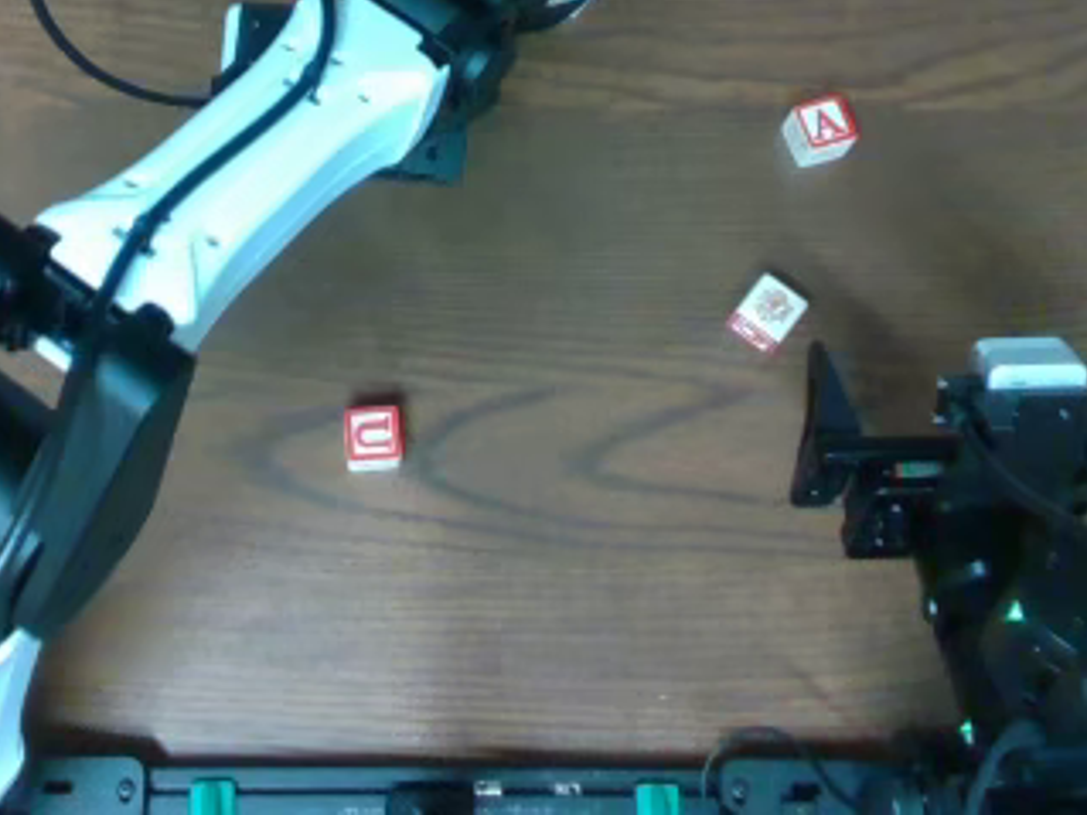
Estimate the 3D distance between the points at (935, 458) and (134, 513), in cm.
37.5
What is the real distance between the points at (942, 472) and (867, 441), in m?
0.034
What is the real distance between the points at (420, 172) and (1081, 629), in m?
0.368
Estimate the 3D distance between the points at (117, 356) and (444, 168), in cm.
35.2
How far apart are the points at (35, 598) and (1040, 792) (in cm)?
42.4
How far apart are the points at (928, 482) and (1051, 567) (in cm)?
10.0
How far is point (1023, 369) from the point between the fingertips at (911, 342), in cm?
5.6
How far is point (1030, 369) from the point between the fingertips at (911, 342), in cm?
5.7
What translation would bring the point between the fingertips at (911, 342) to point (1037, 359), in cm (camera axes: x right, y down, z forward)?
5.3, 0.6, -2.6
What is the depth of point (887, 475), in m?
0.694
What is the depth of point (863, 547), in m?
0.733
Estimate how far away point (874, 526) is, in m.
0.718
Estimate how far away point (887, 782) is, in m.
0.707
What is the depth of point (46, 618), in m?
0.502
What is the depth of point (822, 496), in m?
0.735
